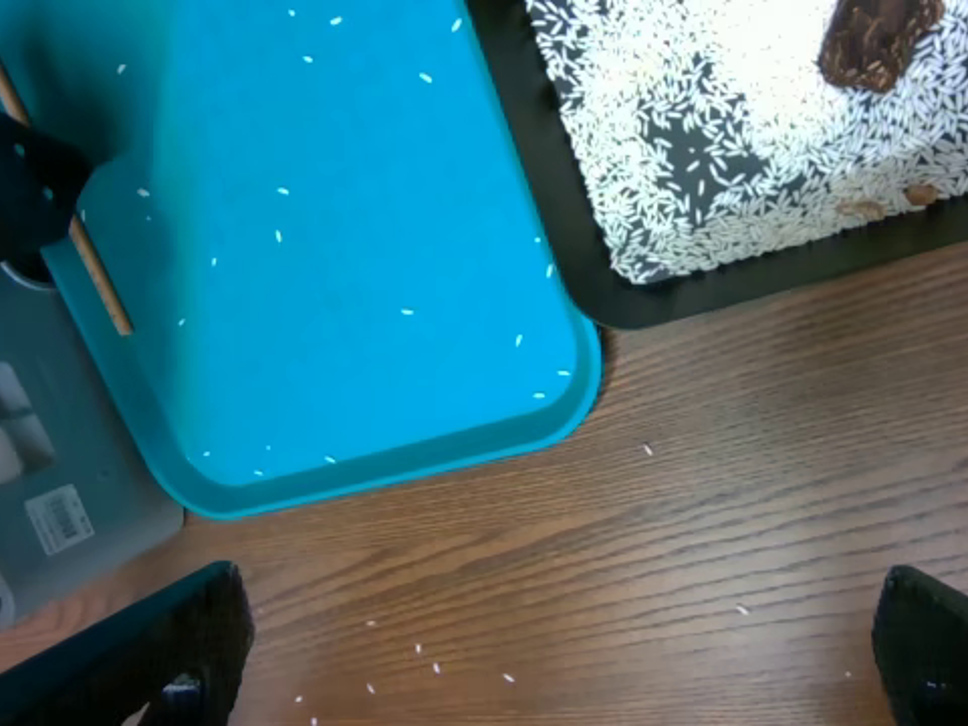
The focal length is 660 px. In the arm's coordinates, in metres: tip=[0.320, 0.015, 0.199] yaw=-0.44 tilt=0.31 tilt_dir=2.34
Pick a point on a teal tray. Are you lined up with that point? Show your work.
Teal tray: at (359, 351)
Going straight down, the gripper lands at: (694, 307)
Error right in the picture ≈ -0.170 m
Error up in the picture ≈ -0.040 m
Picture right, in the arm's axes = (cos(yaw), sin(yaw)) = (cos(-0.44), sin(-0.44)) = (0.905, -0.426)
Picture up, in the arm's axes = (-sin(yaw), cos(yaw)) = (0.426, 0.905)
Move = error right × picture right + error up × picture up = -0.170 × (0.905, -0.426) + (-0.040) × (0.426, 0.905) = (-0.171, 0.036) m
Target = tip + move = (0.320, 0.015) + (-0.171, 0.036) = (0.149, 0.051) m
Length of the move = √((-0.171)² + 0.036²) = 0.175 m
Lined up (within 0.02 m)? 0.175 ≥ 0.02, so no
